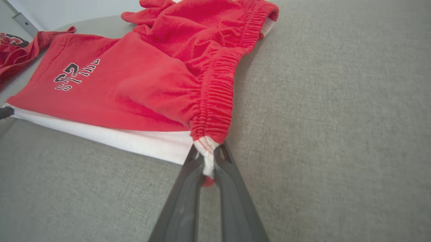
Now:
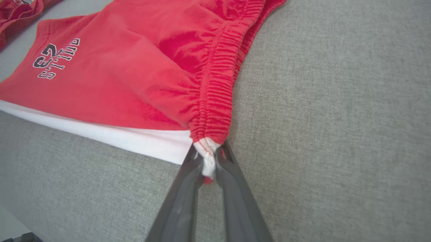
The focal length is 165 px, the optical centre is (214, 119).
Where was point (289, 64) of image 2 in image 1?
[276, 155]
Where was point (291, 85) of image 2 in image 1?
[278, 184]
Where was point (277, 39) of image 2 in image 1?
[264, 119]
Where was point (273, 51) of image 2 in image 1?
[259, 136]
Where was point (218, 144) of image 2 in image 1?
on the gripper
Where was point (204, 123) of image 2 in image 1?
moved
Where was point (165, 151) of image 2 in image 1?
moved
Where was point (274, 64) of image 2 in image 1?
[260, 153]
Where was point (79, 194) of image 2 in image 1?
out of view
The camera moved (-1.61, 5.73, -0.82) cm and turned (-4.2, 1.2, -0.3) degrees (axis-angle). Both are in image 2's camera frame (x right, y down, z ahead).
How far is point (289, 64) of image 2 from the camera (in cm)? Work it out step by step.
In image 1: (276, 155)
Lens distortion: small
With the camera's turn undone = (276, 155) rotated by (4.2, -1.2, 0.3) degrees = (271, 143)
Disparity in y = 143 - 64 = 79 px
Pixels from centre = 143 - 119 = 24 px
Depth = (focal length * move down - pixels from centre * move ahead) / disparity = (165 * 5.73 - 24 * (-0.82)) / 79 = (945.45 - (-19.68)) / 79 = 965.13 / 79 = 12.2 cm
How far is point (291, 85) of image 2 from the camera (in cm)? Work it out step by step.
In image 1: (278, 184)
Lens distortion: small
With the camera's turn undone = (278, 184) rotated by (4.2, -1.2, 0.3) degrees = (272, 170)
Disparity in y = 170 - 85 = 85 px
Pixels from centre = 170 - 119 = 51 px
Depth = (focal length * move down - pixels from centre * move ahead) / disparity = (165 * 5.73 - 51 * (-0.82)) / 85 = (945.45 - (-41.82)) / 85 = 987.27 / 85 = 11.6 cm
